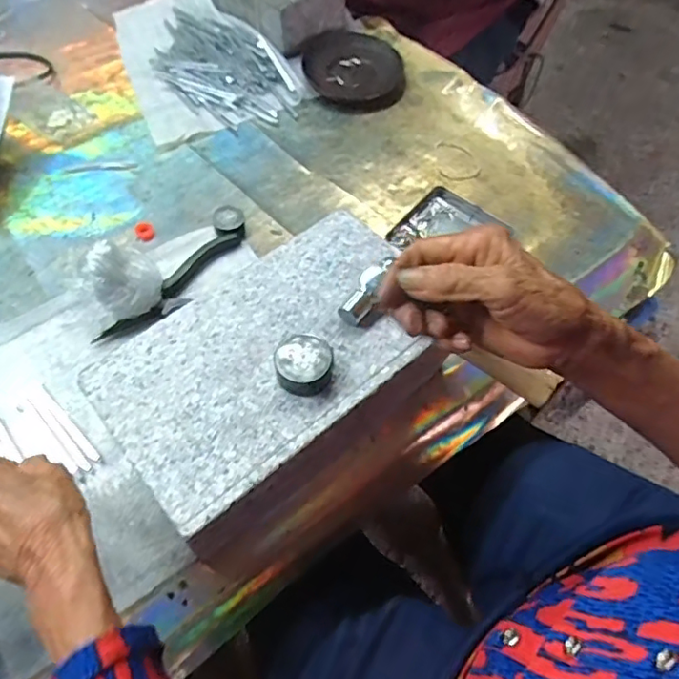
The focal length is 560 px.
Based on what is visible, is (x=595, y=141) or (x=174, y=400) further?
(x=595, y=141)

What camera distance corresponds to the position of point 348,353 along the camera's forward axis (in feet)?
1.282

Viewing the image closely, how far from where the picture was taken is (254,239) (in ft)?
1.803

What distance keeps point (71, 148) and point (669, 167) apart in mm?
1380

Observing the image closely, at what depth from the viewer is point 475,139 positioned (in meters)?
0.619

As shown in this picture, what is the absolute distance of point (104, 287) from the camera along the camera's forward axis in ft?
1.476

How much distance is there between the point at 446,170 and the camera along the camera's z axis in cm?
60.0

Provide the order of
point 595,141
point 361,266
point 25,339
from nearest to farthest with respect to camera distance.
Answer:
point 361,266
point 25,339
point 595,141

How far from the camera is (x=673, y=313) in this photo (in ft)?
3.797

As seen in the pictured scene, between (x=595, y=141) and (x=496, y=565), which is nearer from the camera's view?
(x=496, y=565)

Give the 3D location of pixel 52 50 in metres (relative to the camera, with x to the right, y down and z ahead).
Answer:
(-0.375, -0.378, 0.728)

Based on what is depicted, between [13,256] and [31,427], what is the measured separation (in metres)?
0.190

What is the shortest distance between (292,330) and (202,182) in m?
0.267

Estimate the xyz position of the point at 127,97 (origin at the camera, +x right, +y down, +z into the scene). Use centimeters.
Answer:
(-25.3, -28.8, 66.4)

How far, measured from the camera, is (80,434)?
43.4 cm

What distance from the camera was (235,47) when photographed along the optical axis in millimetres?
703

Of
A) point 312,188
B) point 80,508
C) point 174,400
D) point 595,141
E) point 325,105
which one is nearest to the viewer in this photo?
point 80,508

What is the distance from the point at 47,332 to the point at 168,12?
51.8 centimetres

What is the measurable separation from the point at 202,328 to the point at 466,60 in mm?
781

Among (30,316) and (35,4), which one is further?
(35,4)

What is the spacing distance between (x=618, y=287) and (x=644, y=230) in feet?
0.235

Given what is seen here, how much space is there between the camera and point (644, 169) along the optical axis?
138.1 cm

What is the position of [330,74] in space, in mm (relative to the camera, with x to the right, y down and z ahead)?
(-11, -325, 684)
